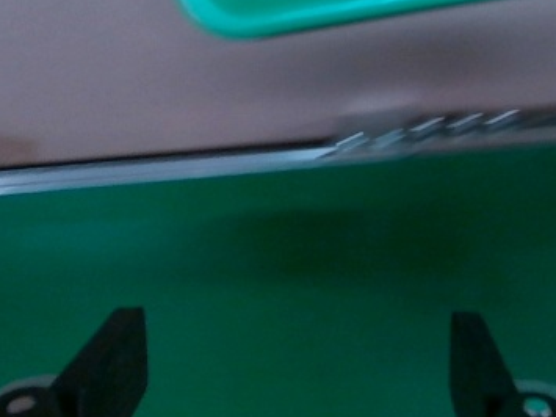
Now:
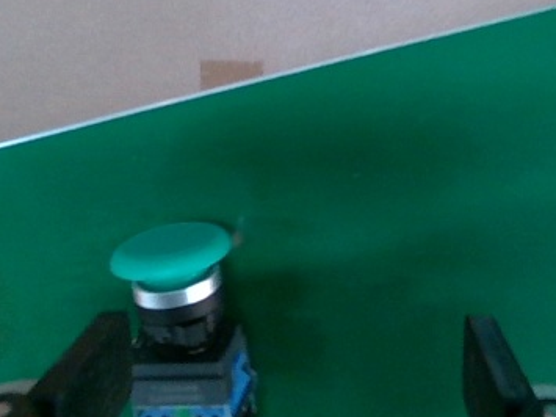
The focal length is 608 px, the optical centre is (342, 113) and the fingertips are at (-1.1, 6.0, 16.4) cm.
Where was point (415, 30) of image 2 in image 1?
[146, 135]
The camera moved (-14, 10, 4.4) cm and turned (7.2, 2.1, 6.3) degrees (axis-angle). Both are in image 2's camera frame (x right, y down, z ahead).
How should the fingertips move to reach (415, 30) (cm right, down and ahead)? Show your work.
In image 1: (146, 135)
Lens distortion: small
With the camera's turn undone = (146, 135) rotated by (-7.2, -2.1, -6.3) degrees = (126, 236)
Disparity in x = 126 - 415 = -289 px
Pixels from centre = 126 - 342 = -216 px
Depth = (focal length · move right - pixels from centre · move ahead) / disparity = (608 · (-14) - (-216) · 4.4) / (-289) = (-8512 - (-950.4)) / (-289) = -7561.6 / (-289) = 26.2 cm
Right of the camera = (x - centre x) · depth / focal length = (415 - 342) · 26.2 / 608 = 3.1 cm
Down from the camera = (y - centre y) · depth / focal length = (30 - 113) · 26.2 / 608 = -3.6 cm
Offset = (right, down, depth) - fingertips = (3.1, -3.6, 26.2) - (-1.1, 6.0, 16.4) = (4.2, -9.6, 9.8) cm
Between the fingers? no
